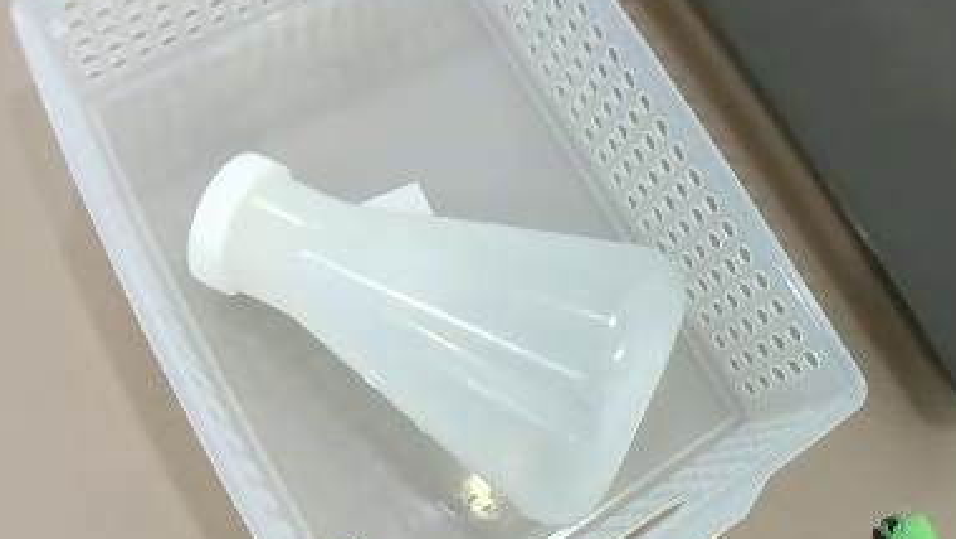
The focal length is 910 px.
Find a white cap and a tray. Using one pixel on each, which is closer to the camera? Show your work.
White cap: at (250, 170), depth ~ 30.9 cm
Tray: at (932, 61), depth ~ 48.8 cm
Compare the depths: 30.9 < 48.8
Closer to the camera: white cap
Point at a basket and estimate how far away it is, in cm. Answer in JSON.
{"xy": [383, 23], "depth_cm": 39.6}
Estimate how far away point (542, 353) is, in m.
0.29
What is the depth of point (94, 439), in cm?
31.6
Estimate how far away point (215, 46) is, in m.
0.37
